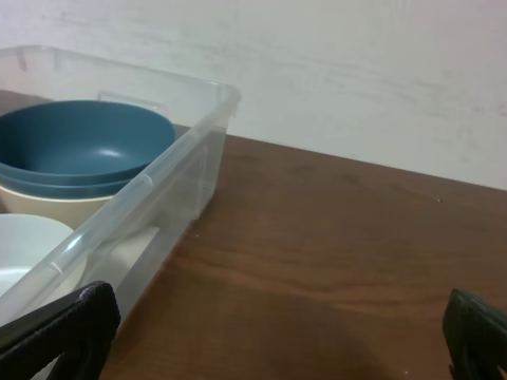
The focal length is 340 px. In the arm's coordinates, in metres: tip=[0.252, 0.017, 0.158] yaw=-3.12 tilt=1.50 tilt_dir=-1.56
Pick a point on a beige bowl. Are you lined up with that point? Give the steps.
Beige bowl: pixel (71, 211)
Going straight down, the gripper lands: below the picture
Error right in the picture ≈ -0.156 m
Error up in the picture ≈ 0.162 m
Picture right, in the arm's axes = (cos(yaw), sin(yaw)) = (cos(-3.12), sin(-3.12)) = (-1.000, -0.022)
Picture up, in the arm's axes = (-sin(yaw), cos(yaw)) = (0.022, -1.000)
Move = error right × picture right + error up × picture up = -0.156 × (-1.000, -0.022) + 0.162 × (0.022, -1.000) = (0.160, -0.159) m
New position = tip + move = (0.252, 0.017) + (0.160, -0.159) = (0.412, -0.142) m
Distance to move = √(0.160² + (-0.159)²) = 0.226 m
Lined up (within 0.02 m)? 0.226 ≥ 0.02, so no
